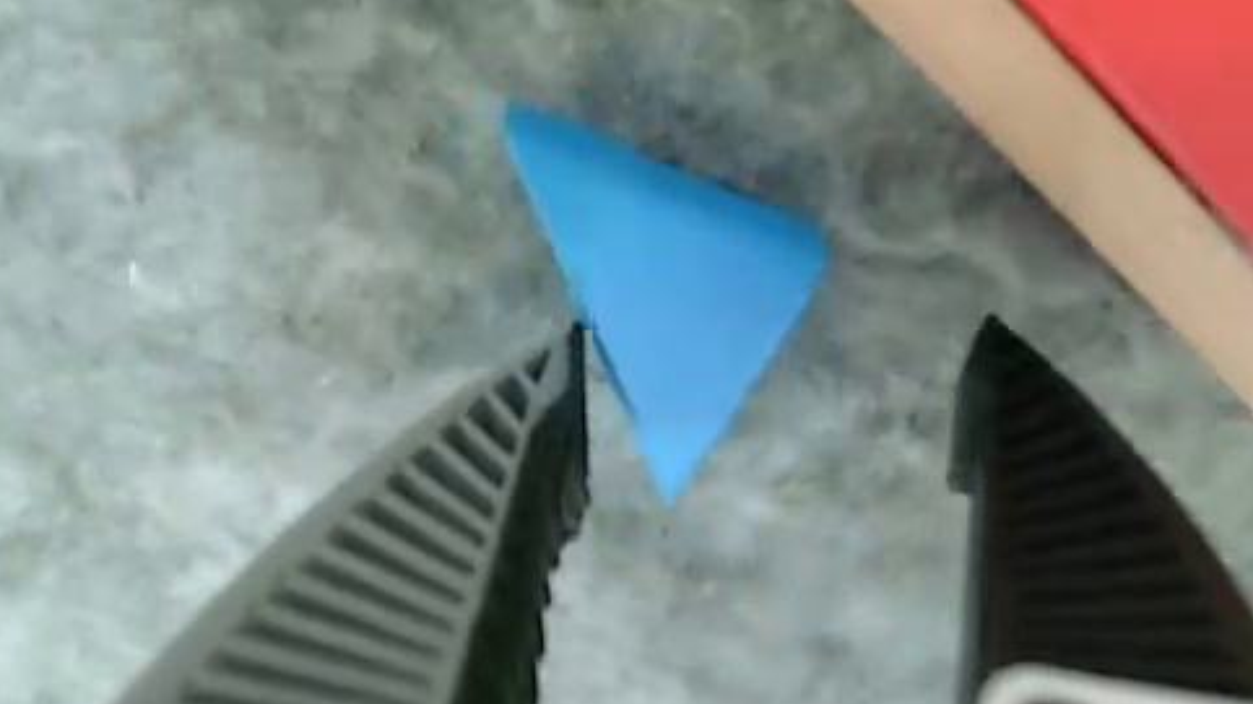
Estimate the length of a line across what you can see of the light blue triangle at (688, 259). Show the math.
True size ≈ 2.2 cm
Opposite edges: (578, 309), (794, 212)
Apparent size = sqrt((794 - 578)^2 + (309 - 212)^2) = 237 px
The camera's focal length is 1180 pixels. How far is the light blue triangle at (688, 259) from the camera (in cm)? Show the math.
Distance = focal length * true size / apparent size = 1180 * 2.2 / 237 = 11.0 cm
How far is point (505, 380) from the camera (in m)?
0.11
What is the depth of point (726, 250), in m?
0.11
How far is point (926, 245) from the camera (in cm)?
12.0
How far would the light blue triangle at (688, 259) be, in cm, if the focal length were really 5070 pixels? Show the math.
Distance = focal length * true size / apparent size = 5070 * 2.2 / 237 = 47.1 cm
